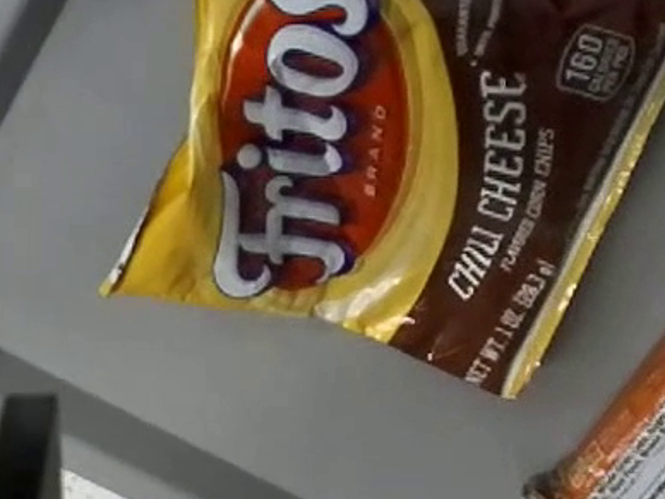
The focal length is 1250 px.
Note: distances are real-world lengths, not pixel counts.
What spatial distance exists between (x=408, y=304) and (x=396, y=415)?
47mm

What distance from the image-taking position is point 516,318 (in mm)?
362

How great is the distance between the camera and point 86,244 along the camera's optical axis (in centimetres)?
36.5

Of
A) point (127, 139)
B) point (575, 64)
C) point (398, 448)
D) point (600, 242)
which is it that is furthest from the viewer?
point (398, 448)

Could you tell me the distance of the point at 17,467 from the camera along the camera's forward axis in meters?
0.132

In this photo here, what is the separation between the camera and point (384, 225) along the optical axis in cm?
35.3

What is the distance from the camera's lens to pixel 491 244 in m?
0.354

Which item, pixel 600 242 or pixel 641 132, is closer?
pixel 641 132

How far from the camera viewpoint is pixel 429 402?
396 millimetres

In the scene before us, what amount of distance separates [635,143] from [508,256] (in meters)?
0.044

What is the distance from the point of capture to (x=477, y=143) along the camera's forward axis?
332 mm

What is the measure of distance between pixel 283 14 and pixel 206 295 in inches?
3.25

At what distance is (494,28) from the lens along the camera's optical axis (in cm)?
31.8

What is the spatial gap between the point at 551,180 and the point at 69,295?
0.143 m

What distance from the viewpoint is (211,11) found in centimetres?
30.6

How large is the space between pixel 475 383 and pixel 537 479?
0.176 feet

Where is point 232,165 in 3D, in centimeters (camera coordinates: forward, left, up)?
(31.6, 2.6, 2.1)

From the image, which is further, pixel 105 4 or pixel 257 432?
pixel 257 432

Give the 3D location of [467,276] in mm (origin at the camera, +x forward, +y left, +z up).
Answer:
(360, -37, -8)

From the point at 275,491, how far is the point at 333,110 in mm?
141

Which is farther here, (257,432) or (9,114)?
(257,432)

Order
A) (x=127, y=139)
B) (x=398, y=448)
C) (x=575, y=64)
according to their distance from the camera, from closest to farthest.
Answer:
(x=575, y=64) → (x=127, y=139) → (x=398, y=448)

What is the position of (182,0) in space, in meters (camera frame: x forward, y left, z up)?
(0.338, 0.041, 0.067)
